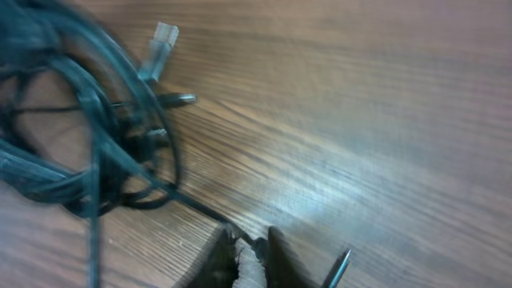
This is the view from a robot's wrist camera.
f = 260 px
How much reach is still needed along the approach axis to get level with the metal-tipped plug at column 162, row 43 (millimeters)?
241 millimeters.
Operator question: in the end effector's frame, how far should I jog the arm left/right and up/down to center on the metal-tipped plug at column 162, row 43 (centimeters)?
Left: 10.5 centimeters, then up: 5.2 centimeters.
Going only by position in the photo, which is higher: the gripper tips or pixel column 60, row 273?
The gripper tips.
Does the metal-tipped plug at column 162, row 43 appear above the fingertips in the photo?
Yes.
